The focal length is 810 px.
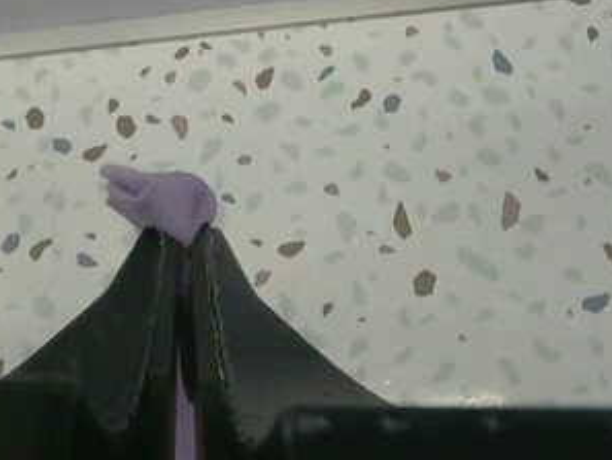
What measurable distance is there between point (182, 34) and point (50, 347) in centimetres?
56.0

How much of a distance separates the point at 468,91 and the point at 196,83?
20.2 cm

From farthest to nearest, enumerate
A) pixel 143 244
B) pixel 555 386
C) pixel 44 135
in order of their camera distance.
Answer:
pixel 44 135, pixel 555 386, pixel 143 244

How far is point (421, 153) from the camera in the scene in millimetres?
596

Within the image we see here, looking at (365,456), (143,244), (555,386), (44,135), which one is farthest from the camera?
(44,135)

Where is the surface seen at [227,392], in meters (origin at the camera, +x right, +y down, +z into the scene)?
(-0.007, 0.015, 0.075)

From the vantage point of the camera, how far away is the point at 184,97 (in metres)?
0.602

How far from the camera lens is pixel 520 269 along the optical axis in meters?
0.572

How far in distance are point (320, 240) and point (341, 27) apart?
0.566 ft

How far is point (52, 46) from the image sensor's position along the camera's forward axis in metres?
0.611

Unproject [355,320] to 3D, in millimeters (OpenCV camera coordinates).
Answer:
(31, 59, 555)

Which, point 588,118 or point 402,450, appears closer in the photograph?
point 402,450

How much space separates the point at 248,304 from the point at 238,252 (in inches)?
18.27

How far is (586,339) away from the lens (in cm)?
56.0

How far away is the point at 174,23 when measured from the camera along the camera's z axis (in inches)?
24.42

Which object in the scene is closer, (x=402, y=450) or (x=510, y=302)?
(x=402, y=450)

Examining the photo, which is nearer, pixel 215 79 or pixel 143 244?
pixel 143 244

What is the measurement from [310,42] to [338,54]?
2.4cm

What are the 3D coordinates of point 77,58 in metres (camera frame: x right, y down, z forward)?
(-0.178, -0.133, 0.609)

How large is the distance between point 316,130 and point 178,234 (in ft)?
1.540

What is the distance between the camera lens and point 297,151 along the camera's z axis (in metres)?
0.592

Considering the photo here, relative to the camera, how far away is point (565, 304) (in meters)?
0.567

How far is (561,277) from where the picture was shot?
572 millimetres
